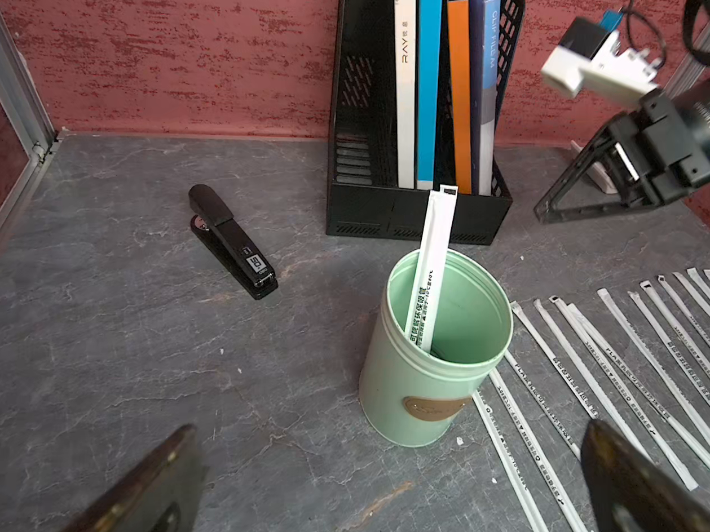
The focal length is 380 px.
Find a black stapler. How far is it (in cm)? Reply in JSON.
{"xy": [216, 229], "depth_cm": 44.4}
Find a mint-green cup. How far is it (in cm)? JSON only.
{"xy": [415, 389], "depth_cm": 29.6}
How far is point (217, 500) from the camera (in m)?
0.315
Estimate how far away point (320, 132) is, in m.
0.714
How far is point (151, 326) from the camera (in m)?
0.402
